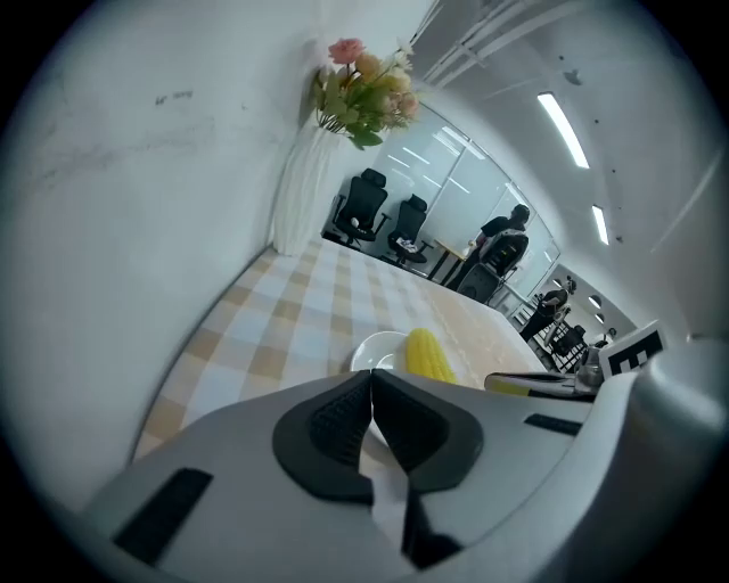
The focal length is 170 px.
the spot at (244, 392) vs the plate at (377, 351) farther:
the plate at (377, 351)
the spot at (422, 210) depth (from camera):
234.2cm
farther of the spot at (404, 202) and the spot at (302, 364):
the spot at (404, 202)
sensor-to-spot at (250, 297) distance:
18.3cm
the spot at (489, 354) z distance from camera:
32.4cm
